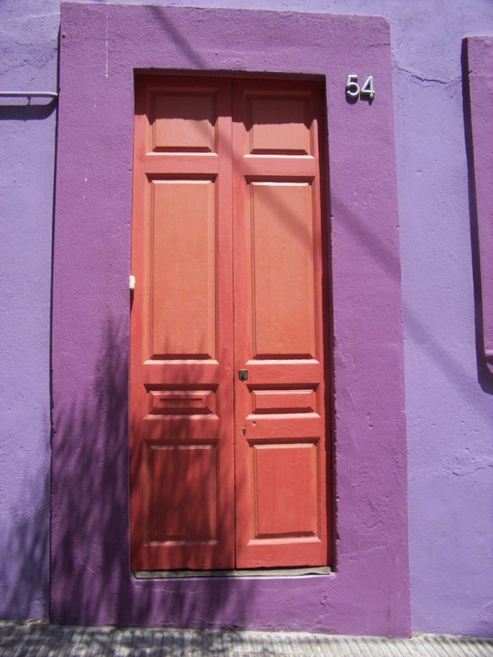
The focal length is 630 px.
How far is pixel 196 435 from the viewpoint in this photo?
12.5ft

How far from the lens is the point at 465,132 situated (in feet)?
13.2

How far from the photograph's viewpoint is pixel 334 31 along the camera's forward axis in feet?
13.0

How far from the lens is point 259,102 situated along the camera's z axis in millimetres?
4059

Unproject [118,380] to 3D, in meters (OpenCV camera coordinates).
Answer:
(-0.75, 0.31, 3.69)

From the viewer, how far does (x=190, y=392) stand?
3.83 meters

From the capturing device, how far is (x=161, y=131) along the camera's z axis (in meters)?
3.97

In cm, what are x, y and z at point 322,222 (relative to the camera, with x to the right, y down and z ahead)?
(48, -67, 398)

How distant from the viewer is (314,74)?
394 centimetres

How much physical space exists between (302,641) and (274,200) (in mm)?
2618

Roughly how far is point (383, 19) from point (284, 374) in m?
2.33

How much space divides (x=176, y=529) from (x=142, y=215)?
1.91 m

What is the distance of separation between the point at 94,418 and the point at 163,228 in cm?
122

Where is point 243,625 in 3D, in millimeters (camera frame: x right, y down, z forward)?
(-18, 1721, 3652)

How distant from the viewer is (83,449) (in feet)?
12.0

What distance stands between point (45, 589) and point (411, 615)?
2.15 metres

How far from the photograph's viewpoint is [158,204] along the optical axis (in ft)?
12.9

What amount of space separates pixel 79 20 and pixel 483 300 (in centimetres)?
301
